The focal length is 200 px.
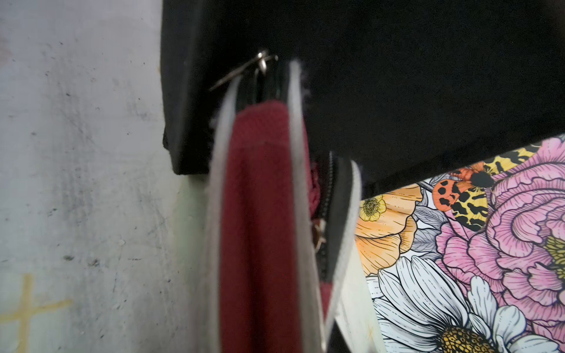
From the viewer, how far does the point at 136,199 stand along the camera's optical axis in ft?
0.430

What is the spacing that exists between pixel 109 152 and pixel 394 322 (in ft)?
1.717

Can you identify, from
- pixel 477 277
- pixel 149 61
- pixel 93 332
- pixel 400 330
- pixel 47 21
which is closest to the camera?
pixel 93 332

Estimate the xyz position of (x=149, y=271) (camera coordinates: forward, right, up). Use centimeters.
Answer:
(12.6, -8.1, -5.2)

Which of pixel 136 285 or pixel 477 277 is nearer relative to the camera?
pixel 136 285

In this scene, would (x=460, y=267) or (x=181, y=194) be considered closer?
(x=181, y=194)

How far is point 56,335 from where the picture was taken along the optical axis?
0.094 meters

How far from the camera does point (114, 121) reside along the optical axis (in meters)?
0.135

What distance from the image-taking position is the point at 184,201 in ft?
0.505

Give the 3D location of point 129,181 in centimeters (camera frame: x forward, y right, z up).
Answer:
(13.1, -9.8, 0.2)

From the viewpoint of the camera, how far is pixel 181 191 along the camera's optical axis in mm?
154

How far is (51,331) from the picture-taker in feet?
0.306

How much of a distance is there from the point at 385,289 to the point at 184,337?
416mm

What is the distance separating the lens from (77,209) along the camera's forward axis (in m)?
0.111

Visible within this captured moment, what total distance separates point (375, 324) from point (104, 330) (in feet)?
1.421

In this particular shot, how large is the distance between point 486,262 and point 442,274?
0.064 meters

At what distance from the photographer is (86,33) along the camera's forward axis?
0.449 feet
